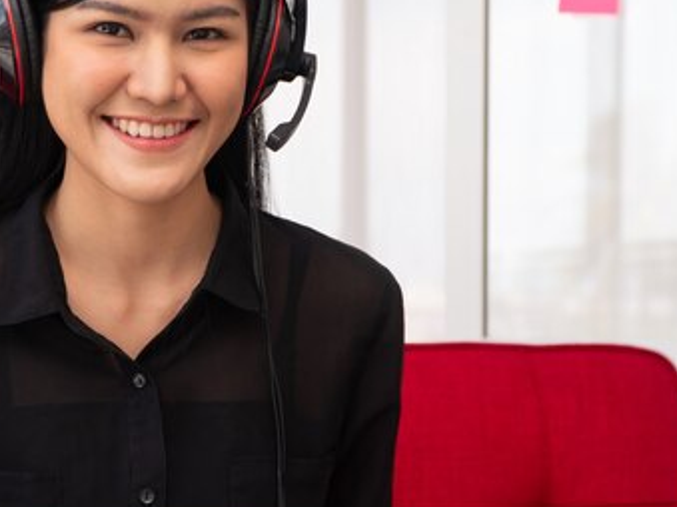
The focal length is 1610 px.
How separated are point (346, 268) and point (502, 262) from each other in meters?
1.01

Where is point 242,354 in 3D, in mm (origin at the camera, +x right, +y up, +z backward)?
(-75, -79, -1260)

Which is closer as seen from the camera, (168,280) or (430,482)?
(168,280)

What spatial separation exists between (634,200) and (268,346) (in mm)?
1217

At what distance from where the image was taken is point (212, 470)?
123 cm

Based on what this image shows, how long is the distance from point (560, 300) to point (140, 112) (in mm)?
1326

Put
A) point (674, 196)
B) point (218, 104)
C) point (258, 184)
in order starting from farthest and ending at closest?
1. point (674, 196)
2. point (258, 184)
3. point (218, 104)

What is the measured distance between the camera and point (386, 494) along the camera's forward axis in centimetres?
132

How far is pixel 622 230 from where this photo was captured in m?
2.30

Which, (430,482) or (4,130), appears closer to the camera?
(4,130)

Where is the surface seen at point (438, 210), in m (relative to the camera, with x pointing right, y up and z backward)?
(0.16, 0.07, -2.56)

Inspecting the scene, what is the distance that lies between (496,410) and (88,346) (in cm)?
46

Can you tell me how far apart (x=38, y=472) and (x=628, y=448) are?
0.59 m

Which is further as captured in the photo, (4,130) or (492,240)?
(492,240)

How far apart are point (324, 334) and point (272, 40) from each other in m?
0.29

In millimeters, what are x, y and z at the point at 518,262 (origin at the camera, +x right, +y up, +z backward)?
(258, -13, -2320)

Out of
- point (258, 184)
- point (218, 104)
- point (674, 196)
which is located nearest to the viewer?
point (218, 104)

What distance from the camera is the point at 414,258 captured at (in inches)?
100

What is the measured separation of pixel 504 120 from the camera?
234 cm

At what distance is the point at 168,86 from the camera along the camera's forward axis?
104cm

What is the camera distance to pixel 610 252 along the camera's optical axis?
2.30 meters

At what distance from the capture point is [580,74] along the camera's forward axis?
2321mm

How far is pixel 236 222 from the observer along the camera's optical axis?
128 cm
